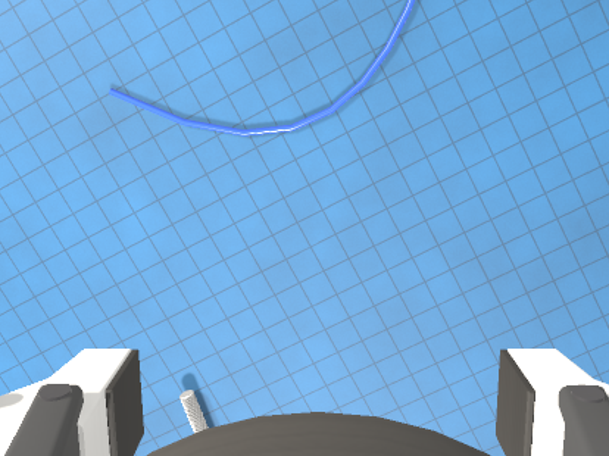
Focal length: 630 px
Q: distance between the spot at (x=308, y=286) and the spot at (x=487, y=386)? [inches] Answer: 4.2 inches
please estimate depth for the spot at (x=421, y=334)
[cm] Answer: 32.9 centimetres
